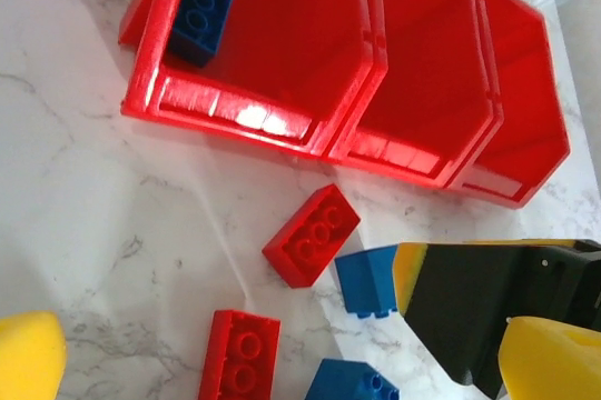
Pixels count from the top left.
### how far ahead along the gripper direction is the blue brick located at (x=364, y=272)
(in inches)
6.0 in.

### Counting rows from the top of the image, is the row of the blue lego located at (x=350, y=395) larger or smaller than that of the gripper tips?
Larger.

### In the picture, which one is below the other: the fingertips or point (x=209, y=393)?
Point (x=209, y=393).

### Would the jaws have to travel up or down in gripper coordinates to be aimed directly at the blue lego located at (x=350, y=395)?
Down.

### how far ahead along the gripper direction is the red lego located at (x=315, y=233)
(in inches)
6.3 in.

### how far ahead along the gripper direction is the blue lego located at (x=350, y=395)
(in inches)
3.4 in.

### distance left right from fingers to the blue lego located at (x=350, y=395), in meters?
0.037 m to the right.

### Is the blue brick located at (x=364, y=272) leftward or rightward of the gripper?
Right.

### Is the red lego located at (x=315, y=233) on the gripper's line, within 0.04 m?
Nope.

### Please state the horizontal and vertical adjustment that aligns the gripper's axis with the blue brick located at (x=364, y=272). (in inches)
2.0 in to the right; 4.1 in down.

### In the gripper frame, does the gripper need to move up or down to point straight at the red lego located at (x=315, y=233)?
Down.

